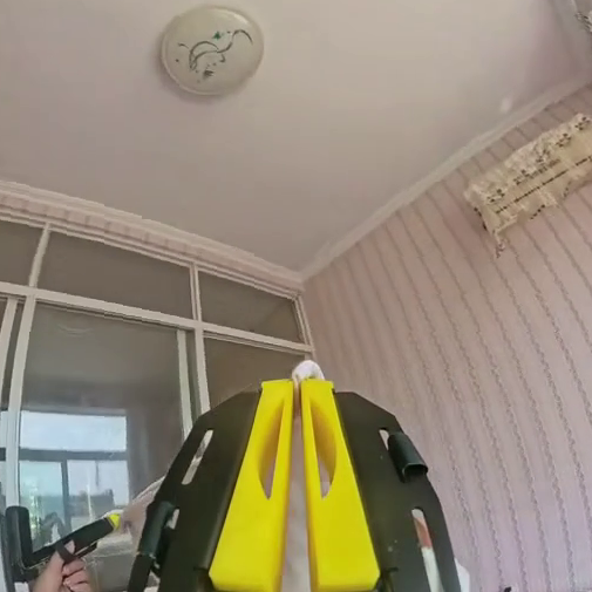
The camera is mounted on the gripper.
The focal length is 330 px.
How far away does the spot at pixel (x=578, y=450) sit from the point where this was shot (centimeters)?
108.9 centimeters
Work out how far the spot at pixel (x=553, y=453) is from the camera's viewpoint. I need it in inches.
46.0 inches
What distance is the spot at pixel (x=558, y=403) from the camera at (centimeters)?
123.2 centimeters
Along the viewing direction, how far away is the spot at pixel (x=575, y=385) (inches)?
47.3 inches
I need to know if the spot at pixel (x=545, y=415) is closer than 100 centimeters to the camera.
no
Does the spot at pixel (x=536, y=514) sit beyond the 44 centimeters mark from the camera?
yes
